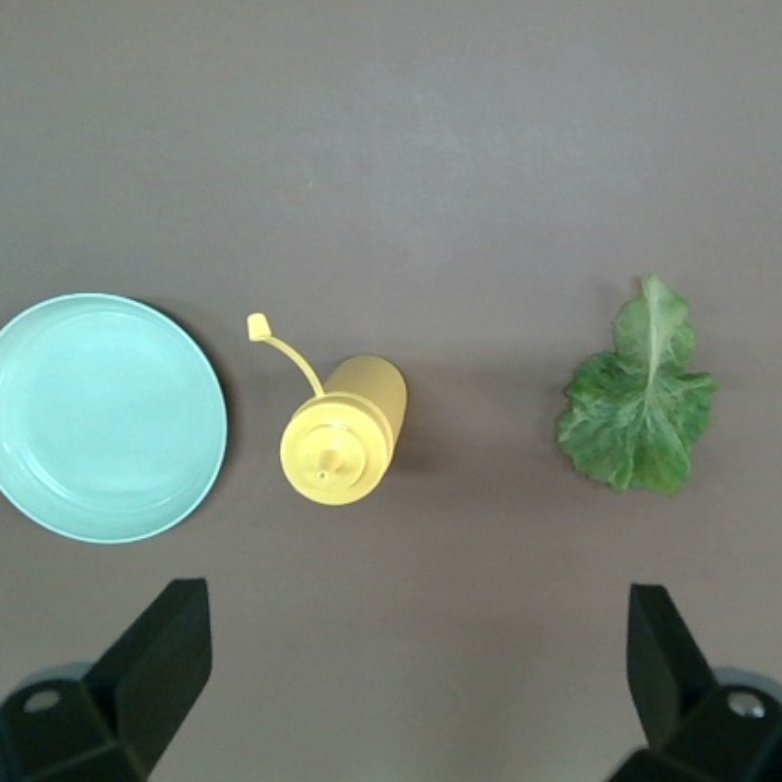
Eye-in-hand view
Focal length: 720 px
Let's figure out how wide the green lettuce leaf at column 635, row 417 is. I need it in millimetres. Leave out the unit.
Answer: 105
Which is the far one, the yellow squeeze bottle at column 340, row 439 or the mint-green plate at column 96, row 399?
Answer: mint-green plate
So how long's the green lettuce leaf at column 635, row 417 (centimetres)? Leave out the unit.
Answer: 15.7
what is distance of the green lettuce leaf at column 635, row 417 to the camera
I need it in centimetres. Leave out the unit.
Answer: 55.2
